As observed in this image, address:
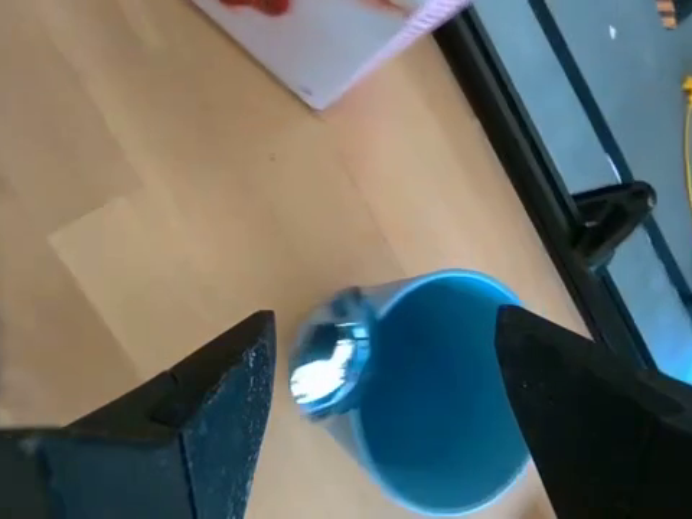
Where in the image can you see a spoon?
[327, 365]

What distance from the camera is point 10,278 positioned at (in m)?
0.188

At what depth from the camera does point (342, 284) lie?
24.9cm

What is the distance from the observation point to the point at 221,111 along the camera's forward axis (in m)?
0.229

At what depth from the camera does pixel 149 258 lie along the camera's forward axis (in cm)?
21.1

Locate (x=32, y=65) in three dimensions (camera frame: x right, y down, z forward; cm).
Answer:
(-13.7, -8.5, 19.7)

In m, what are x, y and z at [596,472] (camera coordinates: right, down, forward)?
(0.038, 0.032, 0.072)

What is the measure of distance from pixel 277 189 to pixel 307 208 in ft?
0.061

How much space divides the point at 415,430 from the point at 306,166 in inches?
5.51

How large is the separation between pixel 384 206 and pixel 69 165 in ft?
0.514

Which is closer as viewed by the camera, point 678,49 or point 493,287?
point 493,287

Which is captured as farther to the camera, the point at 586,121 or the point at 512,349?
the point at 586,121

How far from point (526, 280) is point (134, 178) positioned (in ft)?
0.774

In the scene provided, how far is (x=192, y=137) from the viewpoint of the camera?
22.3 cm

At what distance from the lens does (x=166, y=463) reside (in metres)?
0.054

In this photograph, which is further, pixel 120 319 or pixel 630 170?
pixel 630 170

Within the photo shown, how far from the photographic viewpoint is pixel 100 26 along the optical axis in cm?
21.0

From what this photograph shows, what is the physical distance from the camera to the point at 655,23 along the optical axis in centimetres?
180.3

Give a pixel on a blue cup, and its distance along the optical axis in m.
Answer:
[434,389], 0.196 m
